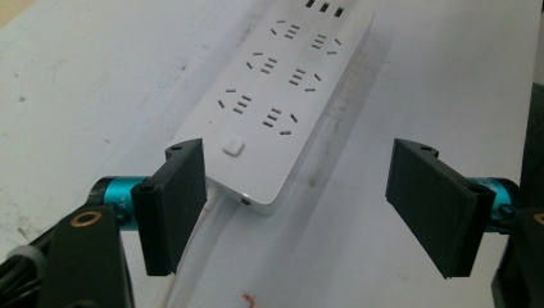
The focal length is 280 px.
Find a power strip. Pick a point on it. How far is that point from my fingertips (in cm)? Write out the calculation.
Where the fingertips would meet: at (297, 169), depth ≈ 11.2 cm
Power strip: at (254, 118), depth ≈ 20.0 cm
Ahead = object depth − fingertip depth = 20.0 − 11.2 = 8.8 cm
Right of the fingertips ≈ -2.2 cm
Down from the fingertips ≈ -3.2 cm
Straight-line distance = √(ahead² + right² + down²) = √(8.8² + (-2.2)² + (-3.2)²) = 9.6 cm
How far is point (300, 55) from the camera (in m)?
0.227
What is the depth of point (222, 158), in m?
0.186
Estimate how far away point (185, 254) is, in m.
0.187
